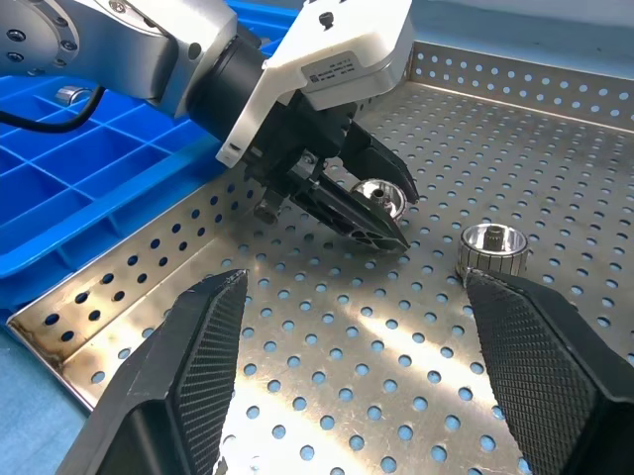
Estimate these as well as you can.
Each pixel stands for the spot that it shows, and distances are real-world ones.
Compute the norm of the vector from point x=296, y=75 to point x=426, y=121.
25.0 cm
Compute the norm of the vector from point x=521, y=433 to point x=318, y=317.
15.6 cm
Compute the norm of the vector from point x=162, y=196 to point x=524, y=400.
22.7 cm
